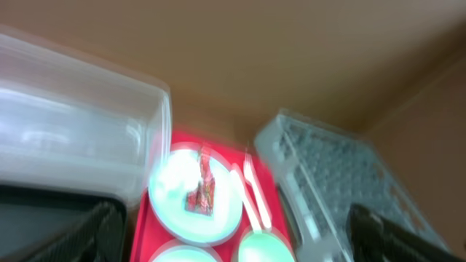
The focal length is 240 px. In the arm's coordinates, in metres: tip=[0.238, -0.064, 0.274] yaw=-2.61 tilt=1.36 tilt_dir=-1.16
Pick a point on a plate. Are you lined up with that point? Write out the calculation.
Plate: at (202, 230)
Where the gripper would land if lowered straight down: below the image
Offset right in the image ≈ 0.107 m
Offset up in the image ≈ 0.146 m
Image right, in the arm's axes = (cos(yaw), sin(yaw)) = (cos(-2.61), sin(-2.61)) = (-0.862, -0.507)
Image up, in the arm's axes = (-sin(yaw), cos(yaw)) = (0.507, -0.862)
Move = offset right * image right + offset up * image up = 0.107 * (-0.862, -0.507) + 0.146 * (0.507, -0.862) = (-0.018, -0.180) m
New position = tip + move = (0.238, -0.064) + (-0.018, -0.180) = (0.220, -0.244) m
Distance to move = sqrt((-0.018)^2 + (-0.180)^2) = 0.181 m
Lined up (within 0.02 m)? 0.181 >= 0.02, so no
